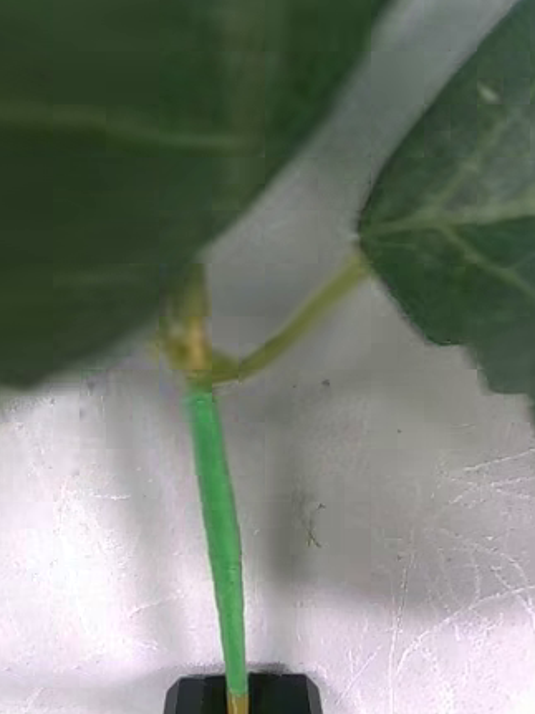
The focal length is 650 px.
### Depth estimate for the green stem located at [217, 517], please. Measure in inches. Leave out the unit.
3.7

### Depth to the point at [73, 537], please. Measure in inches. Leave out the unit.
3.7

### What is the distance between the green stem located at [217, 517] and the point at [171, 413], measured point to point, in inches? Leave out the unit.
0.7

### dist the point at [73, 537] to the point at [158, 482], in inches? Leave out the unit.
0.6

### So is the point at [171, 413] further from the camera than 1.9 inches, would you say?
yes

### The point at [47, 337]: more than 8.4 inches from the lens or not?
no

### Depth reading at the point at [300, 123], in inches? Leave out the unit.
3.2

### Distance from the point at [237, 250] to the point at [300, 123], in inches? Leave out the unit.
0.7

